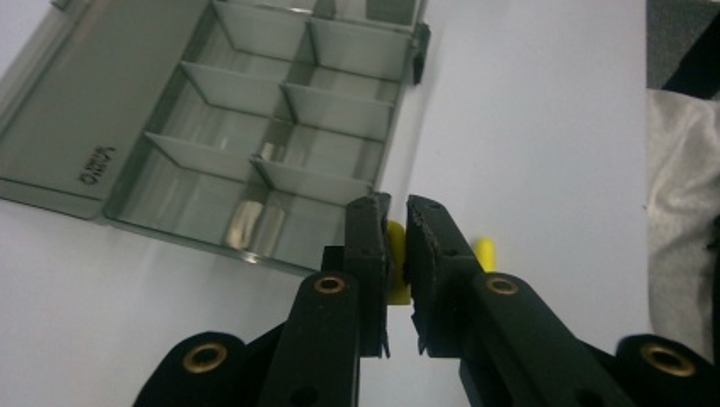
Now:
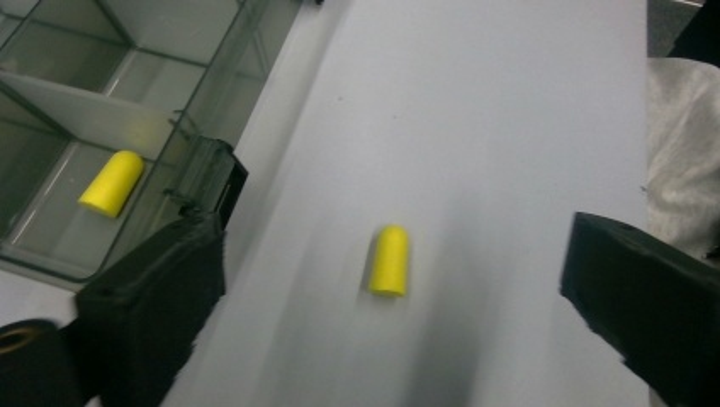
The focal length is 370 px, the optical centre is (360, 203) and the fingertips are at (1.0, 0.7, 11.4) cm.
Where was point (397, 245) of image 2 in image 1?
[490, 250]
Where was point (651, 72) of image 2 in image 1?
[654, 105]
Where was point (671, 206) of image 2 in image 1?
[676, 209]
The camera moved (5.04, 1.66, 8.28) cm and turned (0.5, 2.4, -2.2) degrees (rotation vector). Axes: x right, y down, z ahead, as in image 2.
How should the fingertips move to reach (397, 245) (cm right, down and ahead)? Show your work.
In image 1: (490, 250)
Lens distortion: small
Corrected for the turn = (490, 250) rotated by (-0.5, -2.4, 2.2) degrees = (471, 257)
Parallax in x = 471 - 397 = 74 px
Pixels from centre = 471 - 360 = 111 px
Depth = (focal length * move right - pixels from centre * move ahead) / parallax = (370 * 5.04 - 111 * 8.28) / 74 = (1864.8 - 919.08) / 74 = 945.72 / 74 = 12.8 cm
Right of the camera = (x - centre x) * depth / focal length = (397 - 360) * 12.8 / 370 = 1.3 cm
Down from the camera = (y - centre y) * depth / focal length = (245 - 203) * 12.8 / 370 = 1.5 cm
From the fingertips = (right, down, depth) - fingertips = (1.3, 1.5, 12.8) - (1.0, 0.7, 11.4) = (0.3, 0.8, 1.4) cm
Between the fingers? maybe
